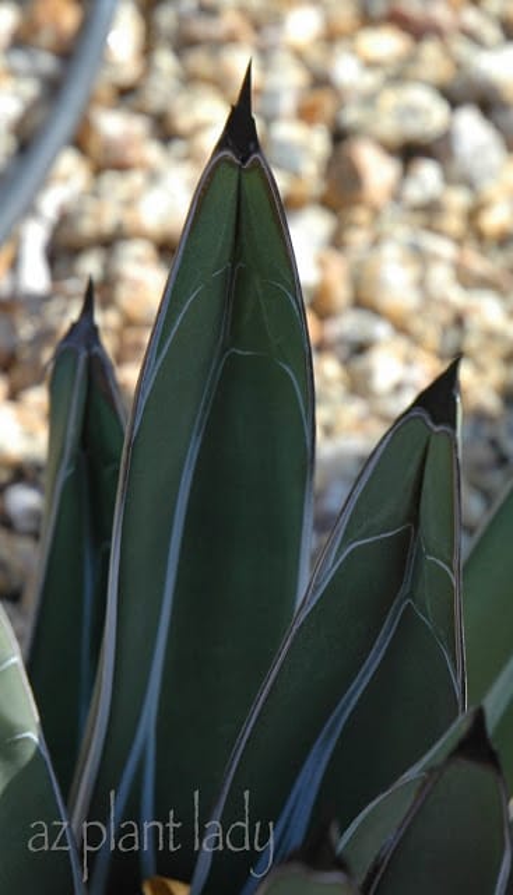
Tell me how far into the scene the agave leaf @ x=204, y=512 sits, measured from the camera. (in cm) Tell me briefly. Along the camera's viewing axis, the agave leaf @ x=204, y=512 is 45.4 cm out.
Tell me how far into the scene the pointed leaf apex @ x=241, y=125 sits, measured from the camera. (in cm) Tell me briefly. Along the camera's viewing axis, the pointed leaf apex @ x=241, y=125 is 41.3 cm out.
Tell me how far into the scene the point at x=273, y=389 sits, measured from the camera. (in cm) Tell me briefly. Along the camera's viewing axis, the point at x=273, y=389 is 45.0 cm out.
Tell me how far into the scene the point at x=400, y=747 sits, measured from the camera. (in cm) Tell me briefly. Along the camera's viewing axis, the point at x=400, y=747 is 43.5 cm out.
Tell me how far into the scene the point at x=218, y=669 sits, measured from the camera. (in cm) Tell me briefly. Along the camera's viewing axis, the point at x=218, y=669 is 46.1 cm out.
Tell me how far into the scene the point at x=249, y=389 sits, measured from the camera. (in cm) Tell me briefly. Along the camera's viewing axis, the point at x=249, y=389 is 45.0 cm out.
